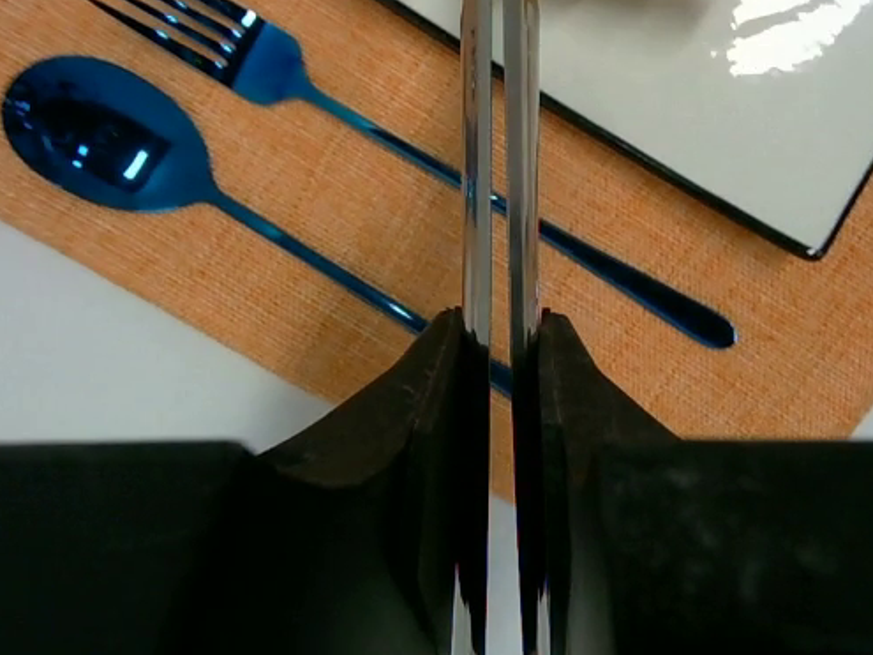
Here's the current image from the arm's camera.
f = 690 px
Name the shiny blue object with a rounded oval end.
A spoon
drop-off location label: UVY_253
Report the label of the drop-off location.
The drop-off location label is UVY_253.
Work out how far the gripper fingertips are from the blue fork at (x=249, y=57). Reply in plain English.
12 cm.
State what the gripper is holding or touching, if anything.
Nothing that can be seen
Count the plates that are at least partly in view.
There is one plate in view.
